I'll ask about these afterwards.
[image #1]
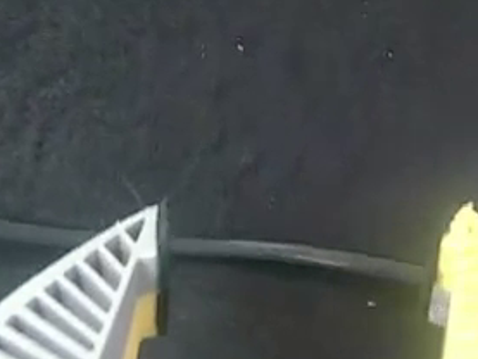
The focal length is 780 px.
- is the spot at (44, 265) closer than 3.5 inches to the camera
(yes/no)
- No.
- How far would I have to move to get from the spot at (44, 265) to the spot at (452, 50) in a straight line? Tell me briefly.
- Around 4.9 inches, point to point.
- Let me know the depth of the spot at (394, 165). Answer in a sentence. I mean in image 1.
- The camera is 8.0 inches from the spot at (394, 165).
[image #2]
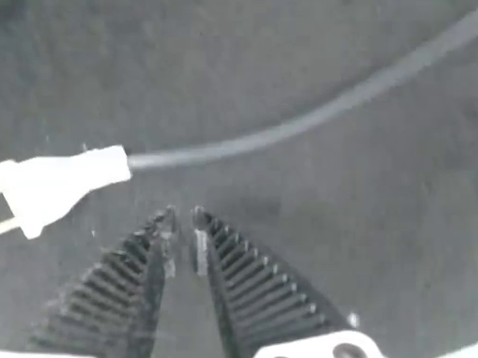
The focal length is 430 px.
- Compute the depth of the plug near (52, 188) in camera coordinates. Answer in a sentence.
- The depth is 5.5 inches.
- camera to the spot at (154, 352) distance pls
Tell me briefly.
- Depth: 6.8 inches.
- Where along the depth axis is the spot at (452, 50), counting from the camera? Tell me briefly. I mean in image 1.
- 8.6 inches from the camera.
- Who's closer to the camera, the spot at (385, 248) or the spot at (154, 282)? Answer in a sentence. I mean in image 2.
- The nearer one is the spot at (154, 282).
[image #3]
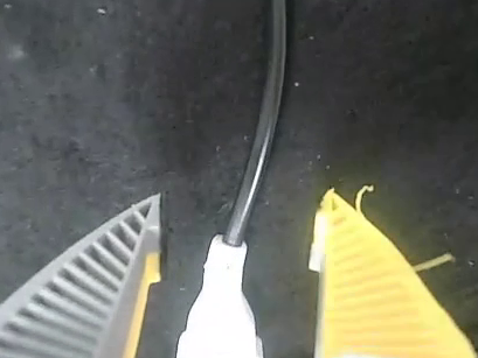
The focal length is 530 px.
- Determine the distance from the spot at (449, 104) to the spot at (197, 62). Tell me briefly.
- approx 2.3 inches
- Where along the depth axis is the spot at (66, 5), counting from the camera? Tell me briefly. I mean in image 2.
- About 4.6 inches.
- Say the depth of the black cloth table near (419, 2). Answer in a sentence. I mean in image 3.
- The camera is 4.4 inches from the black cloth table near (419, 2).
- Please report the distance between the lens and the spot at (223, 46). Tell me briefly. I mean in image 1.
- Depth: 8.3 inches.
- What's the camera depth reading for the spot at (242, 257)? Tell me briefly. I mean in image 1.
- Somewhere near 7.5 inches.
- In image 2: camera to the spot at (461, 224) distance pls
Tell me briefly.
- About 6.6 inches from the camera.
